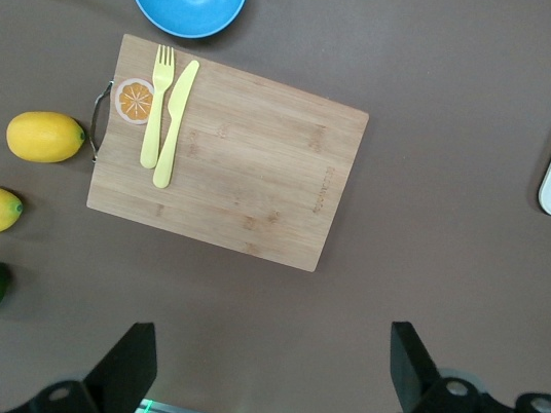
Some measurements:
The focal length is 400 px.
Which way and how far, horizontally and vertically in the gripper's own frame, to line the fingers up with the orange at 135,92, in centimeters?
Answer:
19.9 left and 14.3 up
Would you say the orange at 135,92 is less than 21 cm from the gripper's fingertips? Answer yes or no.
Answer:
No
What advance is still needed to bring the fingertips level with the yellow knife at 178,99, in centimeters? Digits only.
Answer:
35.7
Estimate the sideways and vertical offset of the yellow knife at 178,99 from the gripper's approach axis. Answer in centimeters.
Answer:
14.5 left and 13.5 up
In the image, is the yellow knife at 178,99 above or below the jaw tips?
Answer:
Above
